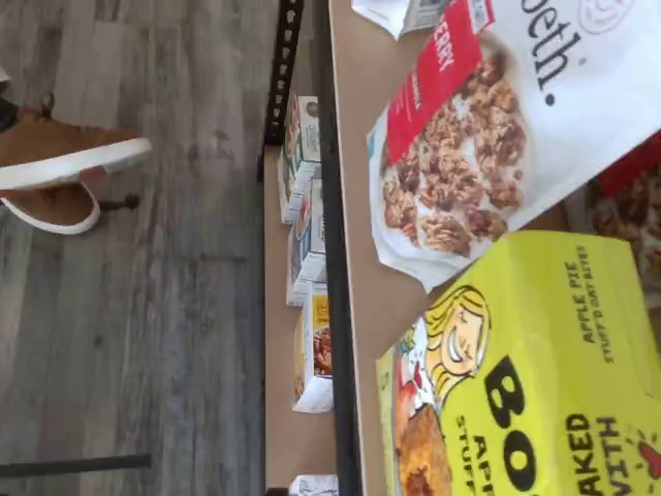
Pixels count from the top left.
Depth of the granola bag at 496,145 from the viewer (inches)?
about 10.8 in
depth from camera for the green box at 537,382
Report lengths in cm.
about 19.0 cm
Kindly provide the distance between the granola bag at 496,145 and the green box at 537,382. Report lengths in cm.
about 12.2 cm
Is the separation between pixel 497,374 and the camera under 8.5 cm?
no
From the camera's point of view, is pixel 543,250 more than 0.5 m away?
no
